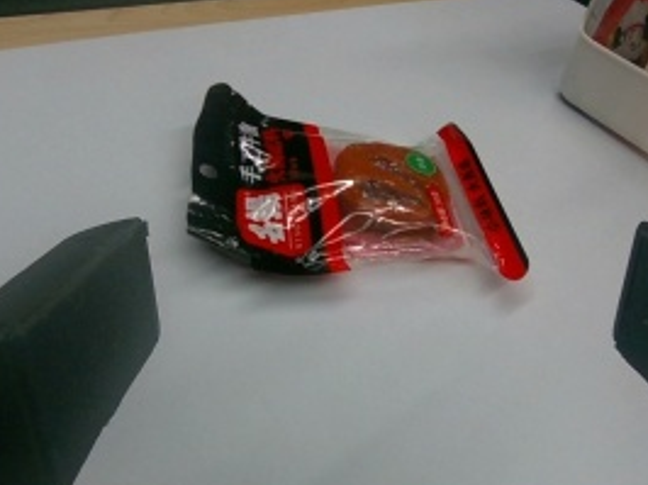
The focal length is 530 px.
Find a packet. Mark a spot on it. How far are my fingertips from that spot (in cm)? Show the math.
Where the fingertips would meet: pixel (376, 245), depth ≈ 10.8 cm
Packet: pixel (320, 201), depth ≈ 24.5 cm
Ahead = object depth - fingertip depth = 24.5 - 10.8 = 13.7 cm
Right of the fingertips ≈ -2.0 cm
Down from the fingertips ≈ -2.7 cm
Distance = √(ahead² + right² + down²) = √(13.7² + (-2.0)² + (-2.7)²) = 14.1 cm
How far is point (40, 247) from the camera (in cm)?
21.2
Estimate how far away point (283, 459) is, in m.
0.177
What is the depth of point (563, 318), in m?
0.252
